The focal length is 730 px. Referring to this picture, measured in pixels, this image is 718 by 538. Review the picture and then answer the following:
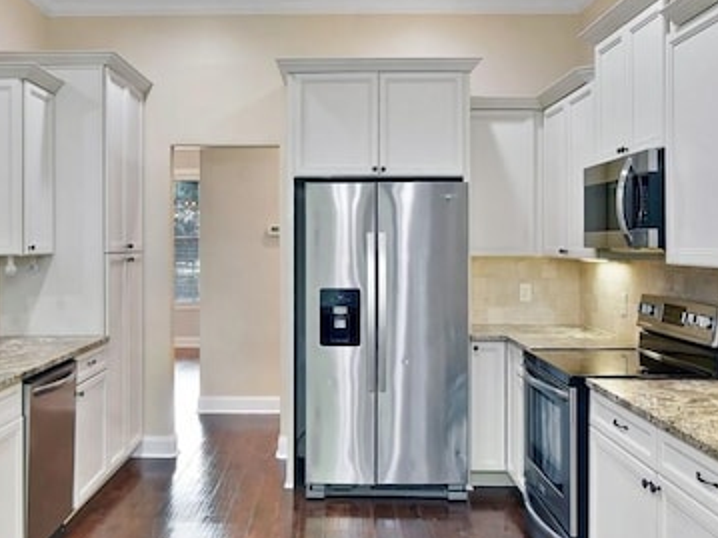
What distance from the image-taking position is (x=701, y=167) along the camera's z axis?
2.76m

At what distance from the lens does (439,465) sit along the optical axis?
14.4ft

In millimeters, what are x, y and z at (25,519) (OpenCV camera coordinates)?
(-1449, 1085, 3096)

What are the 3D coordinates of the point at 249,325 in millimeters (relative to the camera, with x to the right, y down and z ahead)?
(-984, 492, 6468)

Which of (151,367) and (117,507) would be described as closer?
(117,507)

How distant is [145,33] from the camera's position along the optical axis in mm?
4980

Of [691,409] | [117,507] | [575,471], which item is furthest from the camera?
[117,507]

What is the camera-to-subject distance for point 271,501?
430 cm

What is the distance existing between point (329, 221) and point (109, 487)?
6.94 feet

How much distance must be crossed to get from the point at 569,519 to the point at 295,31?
350 centimetres

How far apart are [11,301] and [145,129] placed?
1573 millimetres

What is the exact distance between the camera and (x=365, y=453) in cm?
435

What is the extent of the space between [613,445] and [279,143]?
10.1ft

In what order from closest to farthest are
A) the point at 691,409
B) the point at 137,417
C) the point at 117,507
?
the point at 691,409 → the point at 117,507 → the point at 137,417

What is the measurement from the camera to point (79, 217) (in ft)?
13.7

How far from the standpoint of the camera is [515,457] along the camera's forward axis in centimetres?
446

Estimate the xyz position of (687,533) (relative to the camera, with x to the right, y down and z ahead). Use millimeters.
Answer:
(943, 765, 2344)

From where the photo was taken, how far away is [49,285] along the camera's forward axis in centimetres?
415

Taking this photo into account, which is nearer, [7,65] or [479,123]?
[7,65]

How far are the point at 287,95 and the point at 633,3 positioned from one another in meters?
2.00

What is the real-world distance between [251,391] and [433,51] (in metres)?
3.30

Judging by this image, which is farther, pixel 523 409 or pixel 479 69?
pixel 479 69

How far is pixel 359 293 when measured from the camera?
169 inches
